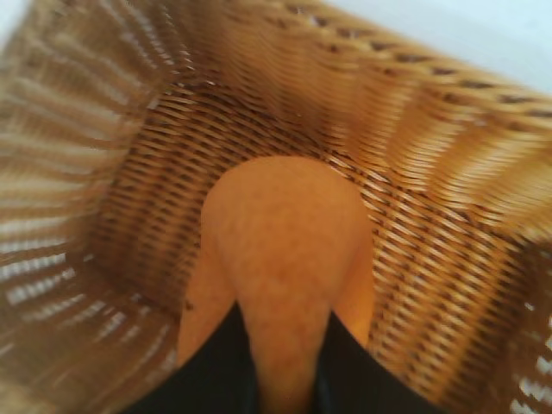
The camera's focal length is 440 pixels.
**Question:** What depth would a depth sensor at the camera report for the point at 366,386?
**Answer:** 7.2 cm

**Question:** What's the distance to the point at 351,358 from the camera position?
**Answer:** 8.1 cm

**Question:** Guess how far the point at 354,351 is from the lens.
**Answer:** 8.4 cm

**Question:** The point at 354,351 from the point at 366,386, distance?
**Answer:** 1.2 cm

